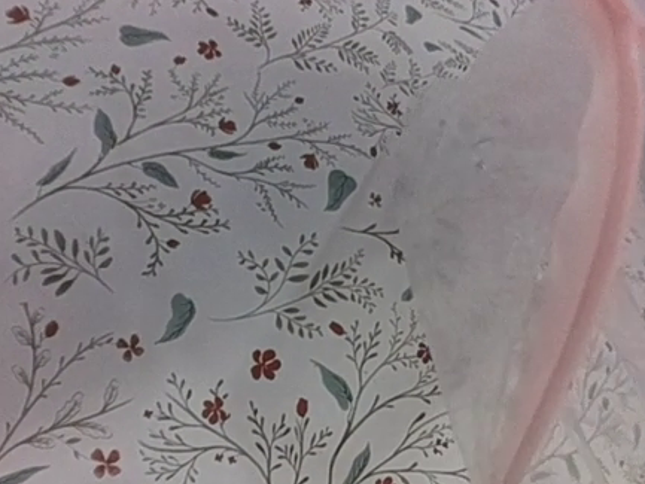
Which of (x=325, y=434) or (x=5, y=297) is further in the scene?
(x=325, y=434)

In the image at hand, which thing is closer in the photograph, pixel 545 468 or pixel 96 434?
pixel 96 434

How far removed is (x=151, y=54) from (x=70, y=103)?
63mm

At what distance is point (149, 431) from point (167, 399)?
0.056ft

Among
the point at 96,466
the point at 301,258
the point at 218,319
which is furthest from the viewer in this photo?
the point at 301,258

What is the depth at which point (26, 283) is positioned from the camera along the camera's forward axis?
8.30 inches

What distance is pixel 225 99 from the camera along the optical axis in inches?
11.91

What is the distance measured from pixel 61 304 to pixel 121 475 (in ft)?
0.27

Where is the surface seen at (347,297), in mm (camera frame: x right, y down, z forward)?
(14, 32, 290)

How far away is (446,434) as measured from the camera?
0.28 m

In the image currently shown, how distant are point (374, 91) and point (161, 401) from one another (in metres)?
0.26

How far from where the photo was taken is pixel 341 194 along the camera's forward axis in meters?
0.32

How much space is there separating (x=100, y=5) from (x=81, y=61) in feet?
0.17

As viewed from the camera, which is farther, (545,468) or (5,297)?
(545,468)

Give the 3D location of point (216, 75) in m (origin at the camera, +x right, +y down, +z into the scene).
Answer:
(-0.068, -0.105, 0.306)

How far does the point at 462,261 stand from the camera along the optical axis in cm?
34.2

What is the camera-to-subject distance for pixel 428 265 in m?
0.33

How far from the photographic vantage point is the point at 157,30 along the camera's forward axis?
298 mm

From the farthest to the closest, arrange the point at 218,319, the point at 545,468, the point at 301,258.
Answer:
the point at 545,468
the point at 301,258
the point at 218,319

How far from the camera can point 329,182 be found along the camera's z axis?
0.32 meters

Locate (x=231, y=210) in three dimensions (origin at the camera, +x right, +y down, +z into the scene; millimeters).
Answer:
(-50, -17, 276)

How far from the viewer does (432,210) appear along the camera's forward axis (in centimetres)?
34.9

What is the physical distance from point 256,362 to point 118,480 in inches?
3.57
